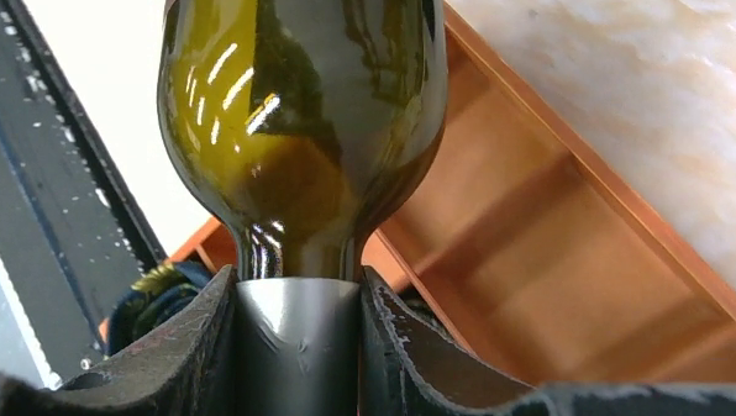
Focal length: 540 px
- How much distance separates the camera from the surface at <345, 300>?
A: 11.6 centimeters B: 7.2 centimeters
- A
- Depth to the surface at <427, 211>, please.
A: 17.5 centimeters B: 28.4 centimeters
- B
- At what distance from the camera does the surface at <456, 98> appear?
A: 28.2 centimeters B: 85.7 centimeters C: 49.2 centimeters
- A
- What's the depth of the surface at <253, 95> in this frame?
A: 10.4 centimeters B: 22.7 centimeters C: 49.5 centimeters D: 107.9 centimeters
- A
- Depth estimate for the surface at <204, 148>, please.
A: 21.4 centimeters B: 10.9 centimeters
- B
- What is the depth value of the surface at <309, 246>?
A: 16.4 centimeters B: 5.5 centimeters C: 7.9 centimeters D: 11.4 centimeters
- D
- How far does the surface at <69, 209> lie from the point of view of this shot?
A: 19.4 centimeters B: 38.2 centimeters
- B
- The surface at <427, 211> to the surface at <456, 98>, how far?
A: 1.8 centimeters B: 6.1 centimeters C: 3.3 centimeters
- B
